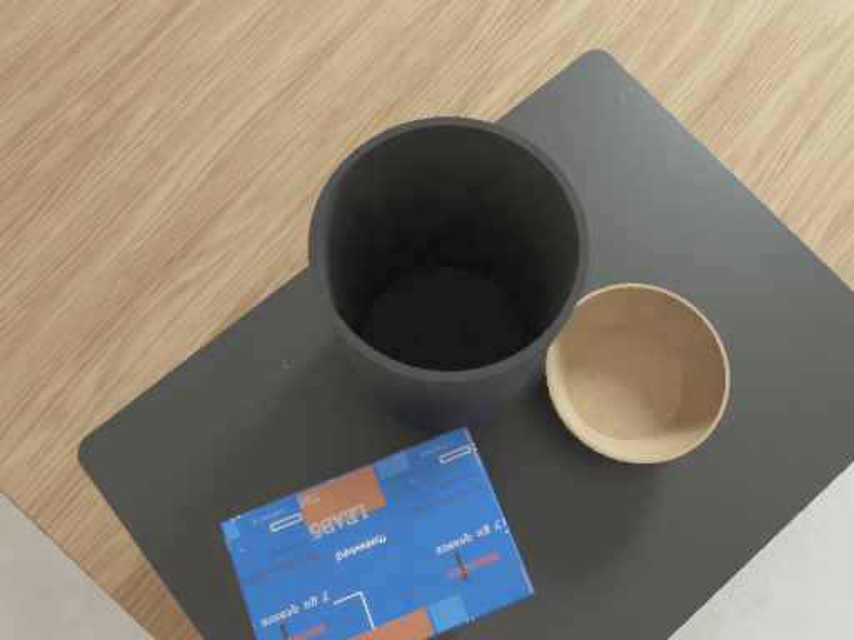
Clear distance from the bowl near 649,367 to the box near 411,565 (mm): 55
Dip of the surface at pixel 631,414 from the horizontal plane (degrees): 0
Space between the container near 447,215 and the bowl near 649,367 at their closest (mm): 5
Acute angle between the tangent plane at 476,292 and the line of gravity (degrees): 90
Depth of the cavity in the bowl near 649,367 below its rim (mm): 29
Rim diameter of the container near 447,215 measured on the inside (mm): 94
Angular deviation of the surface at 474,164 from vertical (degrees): 0
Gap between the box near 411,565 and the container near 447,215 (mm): 13
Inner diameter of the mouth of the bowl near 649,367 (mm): 90
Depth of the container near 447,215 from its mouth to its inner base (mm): 165
